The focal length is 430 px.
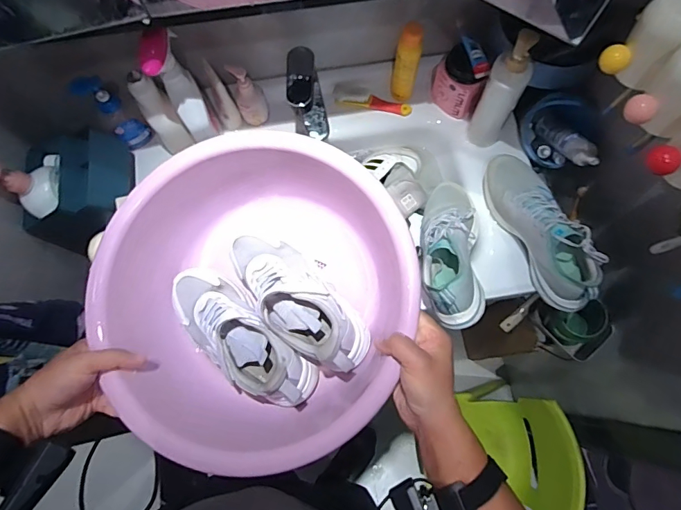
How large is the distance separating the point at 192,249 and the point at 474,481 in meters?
0.478

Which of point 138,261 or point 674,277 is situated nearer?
point 138,261

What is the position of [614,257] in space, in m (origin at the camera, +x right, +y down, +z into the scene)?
(0.529, 0.005, 0.803)

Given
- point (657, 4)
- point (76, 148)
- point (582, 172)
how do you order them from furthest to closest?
1. point (582, 172)
2. point (76, 148)
3. point (657, 4)

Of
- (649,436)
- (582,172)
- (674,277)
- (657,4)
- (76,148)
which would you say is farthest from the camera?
(649,436)

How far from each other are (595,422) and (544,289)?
3.130ft

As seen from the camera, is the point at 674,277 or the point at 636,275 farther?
the point at 636,275

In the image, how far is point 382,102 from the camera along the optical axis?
2.783 feet

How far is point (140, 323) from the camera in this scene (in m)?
0.571

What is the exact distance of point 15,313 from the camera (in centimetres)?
61.2

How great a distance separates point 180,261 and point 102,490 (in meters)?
0.316

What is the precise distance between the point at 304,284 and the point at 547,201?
1.490ft

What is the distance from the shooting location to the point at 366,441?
4.572ft

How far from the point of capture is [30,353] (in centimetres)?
59.0

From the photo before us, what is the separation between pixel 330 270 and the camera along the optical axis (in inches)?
25.05

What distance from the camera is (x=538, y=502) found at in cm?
106.2

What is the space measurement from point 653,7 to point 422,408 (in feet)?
1.718

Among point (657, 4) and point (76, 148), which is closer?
point (657, 4)

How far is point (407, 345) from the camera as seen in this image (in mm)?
448

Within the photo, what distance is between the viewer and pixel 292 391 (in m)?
0.517

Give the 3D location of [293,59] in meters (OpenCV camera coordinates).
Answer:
(-0.078, -0.325, 0.701)

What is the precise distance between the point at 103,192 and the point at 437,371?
0.629 metres

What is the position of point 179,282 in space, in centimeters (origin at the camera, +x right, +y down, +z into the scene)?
(-22.6, 3.8, 61.0)
